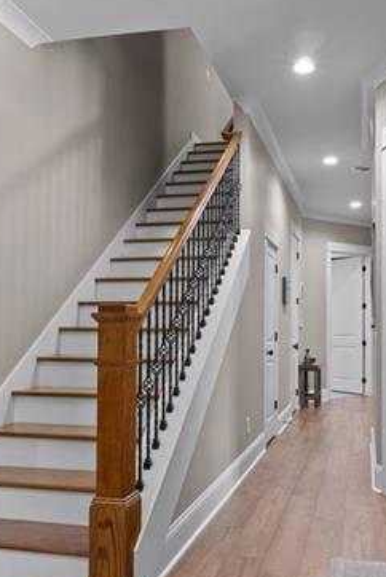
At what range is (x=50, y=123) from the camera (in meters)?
3.90

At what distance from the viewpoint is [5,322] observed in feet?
11.5

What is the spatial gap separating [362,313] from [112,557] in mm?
7890

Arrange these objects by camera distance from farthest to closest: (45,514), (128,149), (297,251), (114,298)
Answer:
(297,251) → (128,149) → (114,298) → (45,514)

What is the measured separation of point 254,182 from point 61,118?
1.86 metres

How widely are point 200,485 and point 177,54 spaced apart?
183 inches

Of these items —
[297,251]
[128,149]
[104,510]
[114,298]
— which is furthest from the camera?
[297,251]

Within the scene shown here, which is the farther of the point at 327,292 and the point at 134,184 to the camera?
the point at 327,292

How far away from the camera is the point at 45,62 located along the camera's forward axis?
12.6ft

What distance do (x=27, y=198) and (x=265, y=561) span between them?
2451 mm

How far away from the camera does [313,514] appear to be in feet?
11.7

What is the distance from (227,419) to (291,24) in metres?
2.59

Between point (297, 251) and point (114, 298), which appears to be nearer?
point (114, 298)

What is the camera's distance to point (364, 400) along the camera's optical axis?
879 centimetres

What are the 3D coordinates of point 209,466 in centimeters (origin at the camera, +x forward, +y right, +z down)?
(362, 11, 110)

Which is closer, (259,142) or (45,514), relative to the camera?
(45,514)

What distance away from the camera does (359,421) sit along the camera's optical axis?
6.94m

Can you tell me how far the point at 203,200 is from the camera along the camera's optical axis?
351 centimetres

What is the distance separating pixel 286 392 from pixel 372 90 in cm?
375

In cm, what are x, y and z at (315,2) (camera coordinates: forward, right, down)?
(316, 67, -156)

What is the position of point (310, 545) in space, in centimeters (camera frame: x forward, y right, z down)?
(302, 62, 135)

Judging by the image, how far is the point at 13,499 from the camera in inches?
115

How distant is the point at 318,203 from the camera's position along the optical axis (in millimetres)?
8646
